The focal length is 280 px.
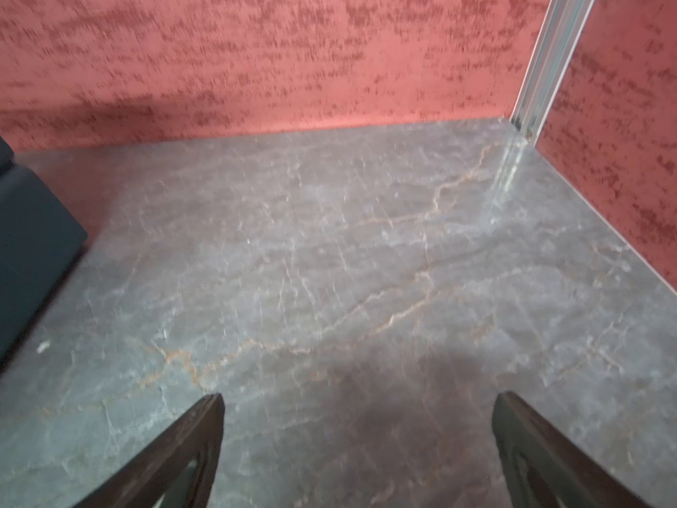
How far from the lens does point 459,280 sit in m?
0.215

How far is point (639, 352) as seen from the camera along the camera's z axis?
16.8cm

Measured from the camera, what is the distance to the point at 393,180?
307mm

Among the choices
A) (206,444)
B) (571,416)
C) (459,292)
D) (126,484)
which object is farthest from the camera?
(459,292)

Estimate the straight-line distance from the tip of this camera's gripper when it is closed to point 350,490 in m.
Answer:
0.074

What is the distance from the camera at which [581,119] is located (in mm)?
335

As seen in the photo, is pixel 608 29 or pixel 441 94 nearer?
pixel 608 29

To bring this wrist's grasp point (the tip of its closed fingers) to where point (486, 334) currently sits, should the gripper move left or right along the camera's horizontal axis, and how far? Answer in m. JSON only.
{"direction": "right", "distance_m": 0.093}

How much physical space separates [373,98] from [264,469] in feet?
1.357

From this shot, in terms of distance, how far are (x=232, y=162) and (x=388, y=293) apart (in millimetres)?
253

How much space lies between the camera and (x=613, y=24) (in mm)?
286

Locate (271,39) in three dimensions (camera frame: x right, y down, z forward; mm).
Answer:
(-83, -249, 356)

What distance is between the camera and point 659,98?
0.820ft

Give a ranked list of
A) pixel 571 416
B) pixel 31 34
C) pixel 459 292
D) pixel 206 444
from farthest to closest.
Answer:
pixel 31 34, pixel 459 292, pixel 571 416, pixel 206 444

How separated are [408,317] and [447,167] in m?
0.192

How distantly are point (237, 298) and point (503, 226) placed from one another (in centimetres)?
23.3

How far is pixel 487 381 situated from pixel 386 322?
0.227ft

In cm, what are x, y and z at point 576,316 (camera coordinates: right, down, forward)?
(16.4, 4.0, 18.7)

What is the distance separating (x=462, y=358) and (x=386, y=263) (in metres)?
0.087

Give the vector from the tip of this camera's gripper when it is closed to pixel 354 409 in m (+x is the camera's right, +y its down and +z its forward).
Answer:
(0.004, 0.034, 0.068)

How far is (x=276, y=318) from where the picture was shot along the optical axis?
0.680 ft

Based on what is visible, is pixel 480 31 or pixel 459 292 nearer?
pixel 459 292

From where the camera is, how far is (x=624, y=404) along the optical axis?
0.497 ft

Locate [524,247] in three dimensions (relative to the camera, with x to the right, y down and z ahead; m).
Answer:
(0.156, -0.006, 0.230)

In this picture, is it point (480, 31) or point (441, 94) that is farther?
point (441, 94)

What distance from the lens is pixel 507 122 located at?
373mm

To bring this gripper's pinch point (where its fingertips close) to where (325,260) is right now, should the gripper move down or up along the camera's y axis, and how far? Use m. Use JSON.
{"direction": "up", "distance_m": 0.045}
